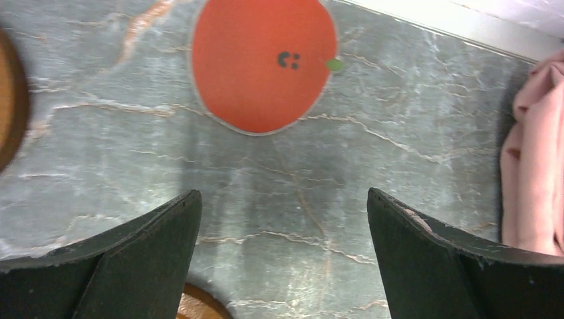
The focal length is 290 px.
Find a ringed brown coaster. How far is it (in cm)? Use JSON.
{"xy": [14, 96], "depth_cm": 13.3}
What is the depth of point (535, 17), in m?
0.19
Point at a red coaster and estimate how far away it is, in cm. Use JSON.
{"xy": [265, 42], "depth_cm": 15.6}
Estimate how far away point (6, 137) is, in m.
0.13
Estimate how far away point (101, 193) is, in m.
0.15
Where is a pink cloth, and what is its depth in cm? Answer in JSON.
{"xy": [531, 159], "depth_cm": 14.4}
